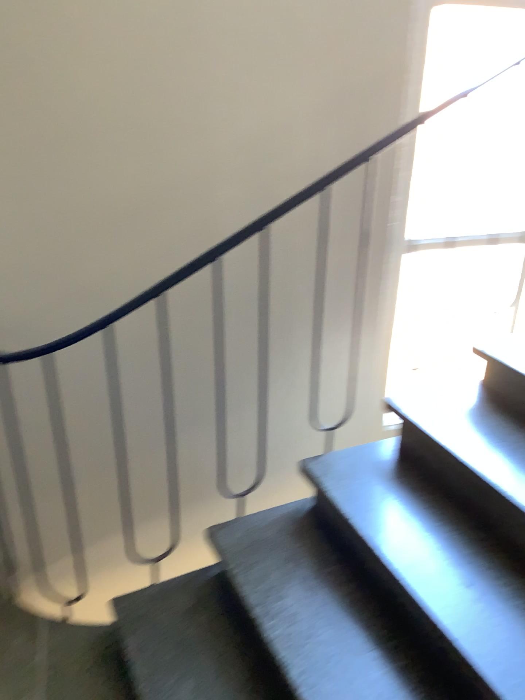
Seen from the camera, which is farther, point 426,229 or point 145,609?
point 426,229

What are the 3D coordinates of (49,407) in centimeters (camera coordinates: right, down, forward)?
(-69, 21, 188)

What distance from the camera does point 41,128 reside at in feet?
5.18

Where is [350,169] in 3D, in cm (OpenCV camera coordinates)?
(26, -50, 168)

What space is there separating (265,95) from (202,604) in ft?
5.02

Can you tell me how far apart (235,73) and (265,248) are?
1.70 feet

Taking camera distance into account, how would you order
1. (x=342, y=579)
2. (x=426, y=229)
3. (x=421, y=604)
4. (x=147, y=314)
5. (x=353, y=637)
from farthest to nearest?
(x=426, y=229), (x=147, y=314), (x=342, y=579), (x=353, y=637), (x=421, y=604)

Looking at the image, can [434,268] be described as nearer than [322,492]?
No

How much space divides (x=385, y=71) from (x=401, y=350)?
92 centimetres

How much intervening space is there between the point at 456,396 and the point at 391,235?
71cm

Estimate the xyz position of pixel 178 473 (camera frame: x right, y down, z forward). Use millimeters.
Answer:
(-312, 487, 2164)

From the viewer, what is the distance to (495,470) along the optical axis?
1587mm

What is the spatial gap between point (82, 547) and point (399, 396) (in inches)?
50.5

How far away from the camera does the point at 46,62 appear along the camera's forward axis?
1524mm

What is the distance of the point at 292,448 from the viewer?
2.30 meters

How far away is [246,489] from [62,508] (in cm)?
69

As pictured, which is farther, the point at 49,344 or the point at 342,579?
the point at 342,579

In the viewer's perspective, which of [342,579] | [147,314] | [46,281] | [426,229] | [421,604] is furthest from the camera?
[426,229]

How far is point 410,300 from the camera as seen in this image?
1.99 m

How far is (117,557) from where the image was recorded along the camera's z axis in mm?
2219

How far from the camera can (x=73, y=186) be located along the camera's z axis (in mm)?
1661

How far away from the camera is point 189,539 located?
2.29m

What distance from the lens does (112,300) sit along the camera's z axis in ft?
5.97
